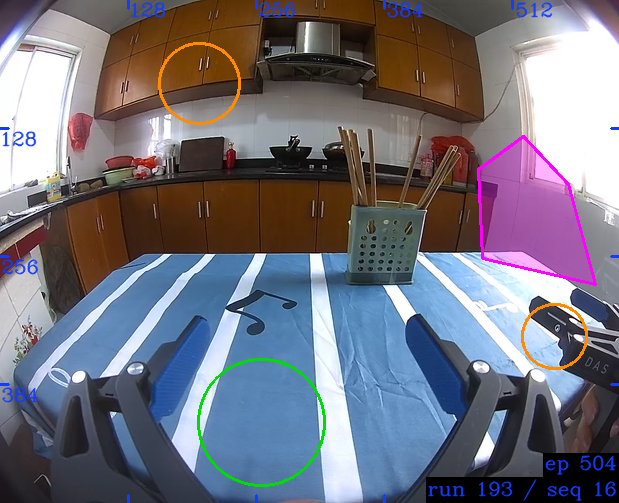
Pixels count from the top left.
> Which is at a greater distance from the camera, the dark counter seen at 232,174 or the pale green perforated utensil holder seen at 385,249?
dark counter
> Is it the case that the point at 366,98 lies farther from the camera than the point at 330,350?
Yes.
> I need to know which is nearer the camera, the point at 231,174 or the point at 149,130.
point at 231,174
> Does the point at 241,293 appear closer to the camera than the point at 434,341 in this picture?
No.
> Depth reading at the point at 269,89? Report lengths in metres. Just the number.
1.68
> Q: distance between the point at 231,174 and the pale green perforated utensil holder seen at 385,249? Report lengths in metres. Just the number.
1.30
